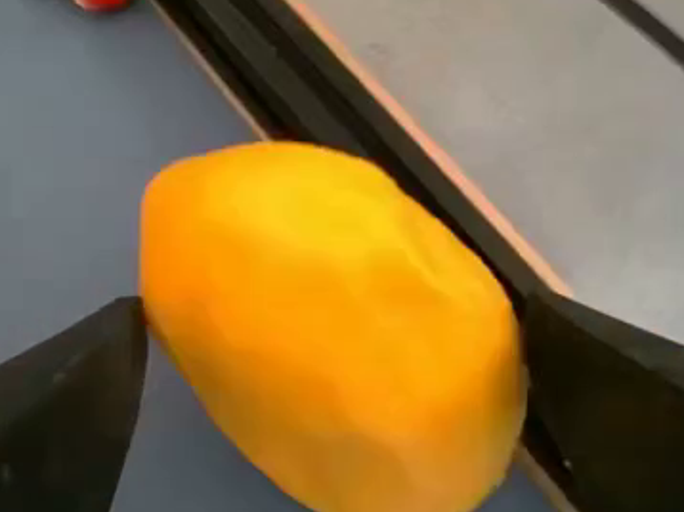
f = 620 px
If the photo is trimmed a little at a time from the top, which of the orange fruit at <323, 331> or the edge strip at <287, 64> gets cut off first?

The edge strip.

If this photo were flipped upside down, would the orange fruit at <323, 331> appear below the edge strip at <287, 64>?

No.

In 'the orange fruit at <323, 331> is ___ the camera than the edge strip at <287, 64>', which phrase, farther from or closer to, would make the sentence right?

Closer to.

